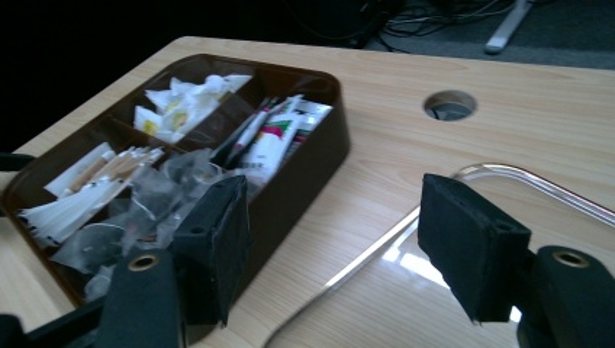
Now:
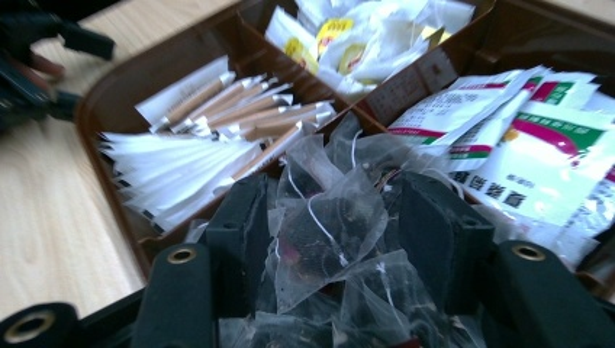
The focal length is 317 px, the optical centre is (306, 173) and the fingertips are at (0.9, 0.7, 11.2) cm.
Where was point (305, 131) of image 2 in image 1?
[145, 166]
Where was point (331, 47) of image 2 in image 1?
[164, 118]
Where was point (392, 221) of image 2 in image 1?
[186, 194]
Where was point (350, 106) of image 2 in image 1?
[172, 147]
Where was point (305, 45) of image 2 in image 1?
[154, 122]
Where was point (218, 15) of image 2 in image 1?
[96, 118]
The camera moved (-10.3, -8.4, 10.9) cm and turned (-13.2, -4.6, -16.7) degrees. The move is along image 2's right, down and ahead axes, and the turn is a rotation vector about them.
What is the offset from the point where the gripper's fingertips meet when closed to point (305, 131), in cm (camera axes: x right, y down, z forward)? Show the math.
Same point in image 1: (145, 166)
Lens distortion: small
Without the rotation = (145, 166) rotated by (13.2, 4.6, 16.7) degrees = (188, 50)
Parallax in x = 188 - 305 = -117 px
Pixels from centre = 188 - 306 = -118 px
Depth = (focal length * move right - pixels from centre * move ahead) / parallax = (317 * (-10.3) - (-118) * 10.9) / (-117) = (-3265.1 - (-1286.2)) / (-117) = -1978.9 / (-117) = 16.9 cm
Right of the camera = (x - centre x) * depth / focal length = (305 - 306) * 16.9 / 317 = -0.1 cm
Down from the camera = (y - centre y) * depth / focal length = (131 - 173) * 16.9 / 317 = -2.2 cm
From the fingertips = (right, down, depth) - fingertips = (-0.1, -2.2, 16.9) - (0.9, 0.7, 11.2) = (-1.0, -2.9, 5.7) cm
Is that point where the fingertips would close? no
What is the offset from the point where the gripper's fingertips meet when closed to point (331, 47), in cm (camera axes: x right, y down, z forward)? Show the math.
Same point in image 1: (164, 118)
Lens distortion: small
Without the rotation = (164, 118) rotated by (13.2, 4.6, 16.7) degrees = (216, 4)
Parallax in x = 216 - 331 = -115 px
Pixels from centre = 216 - 306 = -90 px
Depth = (focal length * move right - pixels from centre * move ahead) / parallax = (317 * (-10.3) - (-90) * 10.9) / (-115) = (-3265.1 - (-981)) / (-115) = -2284.1 / (-115) = 19.9 cm
Right of the camera = (x - centre x) * depth / focal length = (331 - 306) * 19.9 / 317 = 1.6 cm
Down from the camera = (y - centre y) * depth / focal length = (47 - 173) * 19.9 / 317 = -7.9 cm
From the fingertips = (right, down, depth) - fingertips = (1.6, -7.9, 19.9) - (0.9, 0.7, 11.2) = (0.7, -8.6, 8.7) cm
Is that point where the fingertips would close? no
